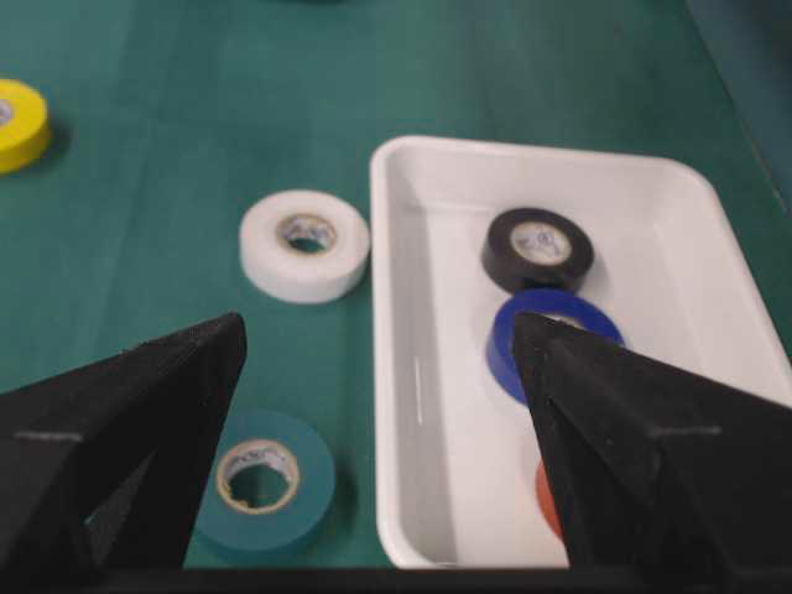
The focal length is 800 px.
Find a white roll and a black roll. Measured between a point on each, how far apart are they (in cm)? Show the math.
White roll: pixel (303, 240), depth ≈ 49.3 cm
Black roll: pixel (535, 248), depth ≈ 49.7 cm
Gap in the image plane ≈ 14.3 cm
Depth gap = 49.7 − 49.3 = 0.4 cm
Distance = √(gap in the image plane² + depth gap²) = √(14.3² + 0.4²) = 14.3 cm
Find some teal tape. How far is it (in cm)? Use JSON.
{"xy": [245, 537], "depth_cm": 34.6}
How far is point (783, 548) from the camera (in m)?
0.08
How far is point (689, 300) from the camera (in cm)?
49.7
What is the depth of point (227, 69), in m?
0.59
